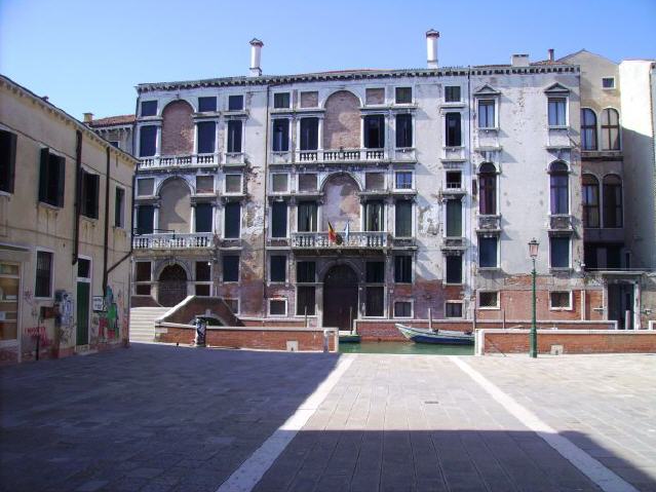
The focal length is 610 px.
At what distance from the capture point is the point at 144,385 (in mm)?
10216

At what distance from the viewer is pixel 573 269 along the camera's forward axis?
1263 inches

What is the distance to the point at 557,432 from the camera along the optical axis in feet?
22.3

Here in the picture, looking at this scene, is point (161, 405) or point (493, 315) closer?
point (161, 405)

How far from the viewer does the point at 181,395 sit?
30.2 ft

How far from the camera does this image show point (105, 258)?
16615 millimetres

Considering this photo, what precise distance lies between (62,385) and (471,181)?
26.8 meters

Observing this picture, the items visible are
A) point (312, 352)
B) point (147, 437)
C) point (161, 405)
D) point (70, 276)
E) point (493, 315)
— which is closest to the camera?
point (147, 437)

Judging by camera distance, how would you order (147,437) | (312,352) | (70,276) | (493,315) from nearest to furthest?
(147,437) → (70,276) → (312,352) → (493,315)

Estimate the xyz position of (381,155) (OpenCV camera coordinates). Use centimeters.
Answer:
(294, -498, 3377)

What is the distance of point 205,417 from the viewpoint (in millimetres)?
7487

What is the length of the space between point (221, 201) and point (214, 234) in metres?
1.94

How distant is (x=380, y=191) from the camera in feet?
110

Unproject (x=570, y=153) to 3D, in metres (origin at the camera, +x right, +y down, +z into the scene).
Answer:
(12.94, -4.94, 32.73)

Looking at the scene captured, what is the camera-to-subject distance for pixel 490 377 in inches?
484

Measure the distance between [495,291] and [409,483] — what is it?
2887cm

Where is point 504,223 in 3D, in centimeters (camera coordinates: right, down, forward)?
(944, -121, 3277)

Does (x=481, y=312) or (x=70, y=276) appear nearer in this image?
(x=70, y=276)

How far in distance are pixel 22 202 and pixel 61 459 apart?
349 inches

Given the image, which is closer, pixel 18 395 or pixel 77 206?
pixel 18 395

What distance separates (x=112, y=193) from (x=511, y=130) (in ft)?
76.4

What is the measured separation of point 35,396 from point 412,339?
76.8 ft

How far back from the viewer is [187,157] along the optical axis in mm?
35096
